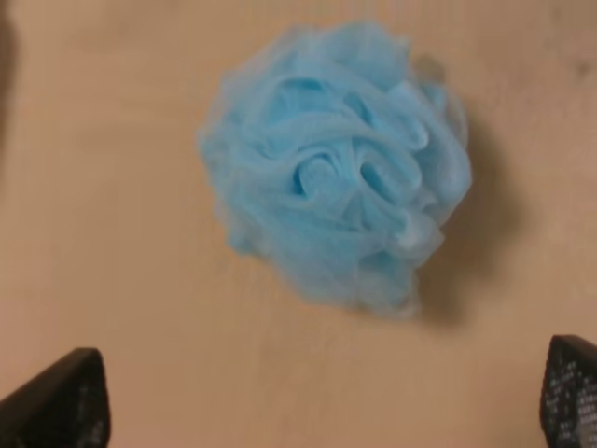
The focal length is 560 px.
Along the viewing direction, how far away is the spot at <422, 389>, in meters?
0.349 m
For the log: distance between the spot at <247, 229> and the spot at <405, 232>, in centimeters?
8.1 cm
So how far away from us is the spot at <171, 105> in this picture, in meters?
0.356 m
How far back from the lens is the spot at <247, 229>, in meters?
0.291 m
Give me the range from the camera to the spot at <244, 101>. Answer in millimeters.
286 mm
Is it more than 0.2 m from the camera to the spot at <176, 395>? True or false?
true
